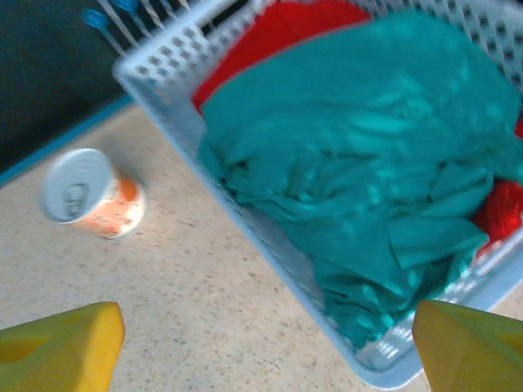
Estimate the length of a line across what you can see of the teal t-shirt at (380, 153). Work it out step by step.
Real span ≈ 23.9 cm
Edge pixels: (293, 46), (470, 262)
Span in the image = √((470 - 293)² + (262 - 46)²) = 279 px
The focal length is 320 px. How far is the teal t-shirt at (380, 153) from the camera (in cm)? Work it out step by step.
Depth = focal length · real span / span in the image = 320 · 23.9 / 279 = 27.4 cm
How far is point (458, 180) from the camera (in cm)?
23.5
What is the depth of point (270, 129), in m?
0.278
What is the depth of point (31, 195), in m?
0.382
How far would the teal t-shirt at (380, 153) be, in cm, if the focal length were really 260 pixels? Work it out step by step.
Depth = focal length · real span / span in the image = 260 · 23.9 / 279 = 22.3 cm
